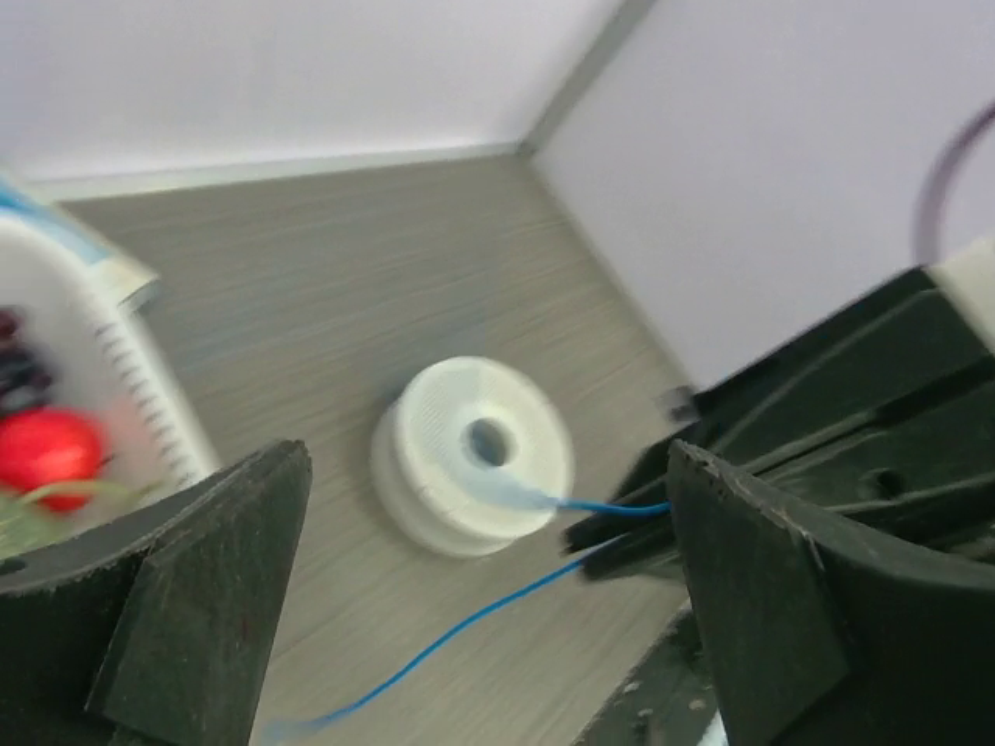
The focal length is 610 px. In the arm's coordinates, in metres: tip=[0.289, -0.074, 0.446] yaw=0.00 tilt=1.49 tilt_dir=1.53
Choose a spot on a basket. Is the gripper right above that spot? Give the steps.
Basket: pixel (112, 373)
Going straight down, the gripper lands at: (222, 686)
Error right in the image ~ -0.129 m
Error up in the image ~ 0.168 m
Image right, in the arm's axes = (cos(yaw), sin(yaw)) = (cos(0.00), sin(0.00)) = (1.000, 0.000)
Image up, in the arm's axes = (-sin(yaw), cos(yaw)) = (0.000, 1.000)
Move = error right * image right + error up * image up = -0.129 * (1.000, 0.000) + 0.168 * (0.000, 1.000) = (-0.129, 0.168) m
Target = tip + move = (0.289, -0.074) + (-0.129, 0.168) = (0.160, 0.094) m
Distance to move = sqrt((-0.129)**2 + 0.168**2) = 0.212 m
Lined up (within 0.02 m)? 0.212 >= 0.02, so no
